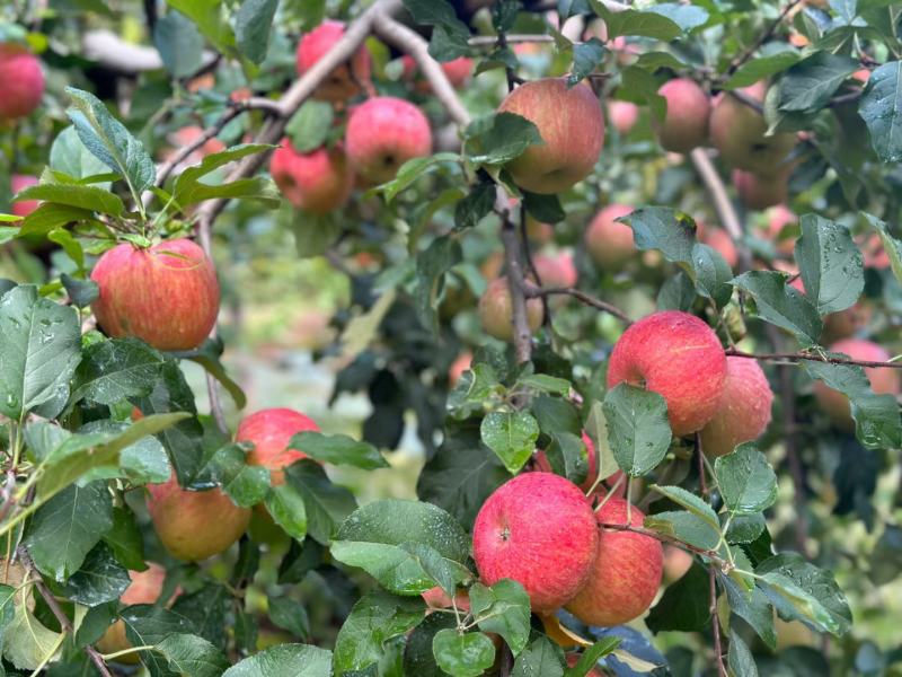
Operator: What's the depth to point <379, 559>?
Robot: 35.0 in.
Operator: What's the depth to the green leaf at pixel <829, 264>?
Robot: 39.3 in.
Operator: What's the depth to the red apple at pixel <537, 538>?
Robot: 35.5 in.
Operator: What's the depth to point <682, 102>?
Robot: 52.2 in.
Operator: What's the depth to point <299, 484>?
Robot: 42.8 in.
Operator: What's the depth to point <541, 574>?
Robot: 35.5 in.
